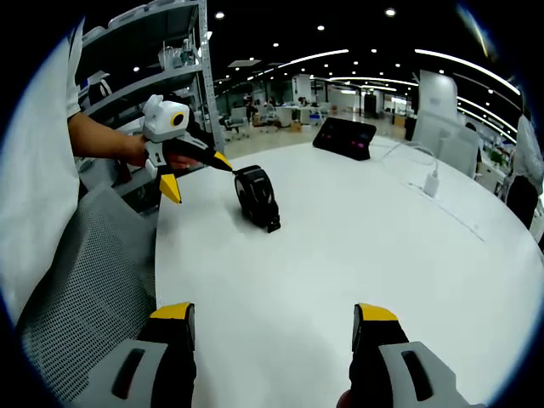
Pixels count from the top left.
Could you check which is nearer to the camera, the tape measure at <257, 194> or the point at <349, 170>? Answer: The nearer one is the tape measure at <257, 194>.
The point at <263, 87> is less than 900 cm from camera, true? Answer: yes
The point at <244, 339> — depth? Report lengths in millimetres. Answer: About 152 mm.
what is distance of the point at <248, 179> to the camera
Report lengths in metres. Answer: I'd estimate 0.270 m.
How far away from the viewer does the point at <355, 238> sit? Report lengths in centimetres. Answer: I'd estimate 25.4 cm.
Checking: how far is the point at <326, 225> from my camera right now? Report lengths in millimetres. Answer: The depth is 285 mm.
